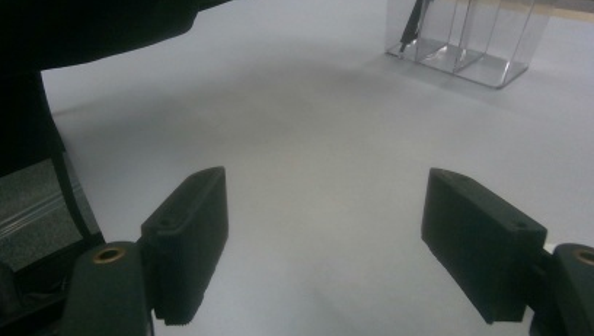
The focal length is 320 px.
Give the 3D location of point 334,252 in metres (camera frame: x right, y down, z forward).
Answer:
(0.021, 0.047, 0.177)

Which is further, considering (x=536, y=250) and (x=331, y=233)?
(x=331, y=233)

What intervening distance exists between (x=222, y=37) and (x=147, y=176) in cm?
27.0

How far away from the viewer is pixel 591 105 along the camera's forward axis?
0.244m

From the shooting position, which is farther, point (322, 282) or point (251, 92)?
point (251, 92)

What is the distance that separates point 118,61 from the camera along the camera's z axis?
1.344ft

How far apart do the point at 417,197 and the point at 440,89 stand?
135mm

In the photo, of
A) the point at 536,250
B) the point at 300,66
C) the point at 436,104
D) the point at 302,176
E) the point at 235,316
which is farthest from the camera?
the point at 300,66

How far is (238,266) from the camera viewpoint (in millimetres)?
177

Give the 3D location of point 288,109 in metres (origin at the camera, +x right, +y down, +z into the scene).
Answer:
(-0.007, -0.053, 0.286)

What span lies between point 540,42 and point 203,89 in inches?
14.05

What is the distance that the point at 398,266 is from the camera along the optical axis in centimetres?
16.7

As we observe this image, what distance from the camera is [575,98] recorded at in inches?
9.97

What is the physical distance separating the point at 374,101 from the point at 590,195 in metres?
0.160

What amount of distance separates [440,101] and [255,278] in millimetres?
212

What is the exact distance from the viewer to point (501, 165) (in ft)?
0.688

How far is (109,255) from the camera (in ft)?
0.219

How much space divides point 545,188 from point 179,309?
216mm

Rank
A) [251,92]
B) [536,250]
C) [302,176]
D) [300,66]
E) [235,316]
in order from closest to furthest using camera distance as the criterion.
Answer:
[536,250] → [235,316] → [302,176] → [251,92] → [300,66]

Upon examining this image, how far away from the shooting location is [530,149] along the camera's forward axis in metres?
0.218

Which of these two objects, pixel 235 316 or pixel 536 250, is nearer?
pixel 536 250

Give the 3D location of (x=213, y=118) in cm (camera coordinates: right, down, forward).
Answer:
(-7.7, -4.5, 28.9)

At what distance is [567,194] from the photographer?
18.8cm
